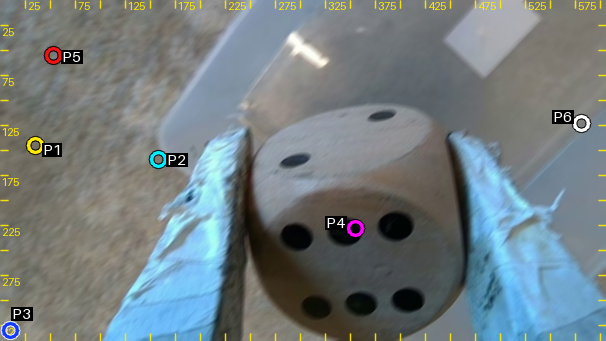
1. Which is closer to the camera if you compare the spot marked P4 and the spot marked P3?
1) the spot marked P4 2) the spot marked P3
1
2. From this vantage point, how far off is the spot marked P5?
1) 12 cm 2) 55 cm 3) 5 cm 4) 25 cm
4
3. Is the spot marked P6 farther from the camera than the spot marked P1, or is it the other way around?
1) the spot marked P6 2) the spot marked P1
2
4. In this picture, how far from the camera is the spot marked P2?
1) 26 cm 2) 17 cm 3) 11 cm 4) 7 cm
1
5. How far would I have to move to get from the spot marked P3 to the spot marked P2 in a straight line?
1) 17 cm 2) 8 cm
1
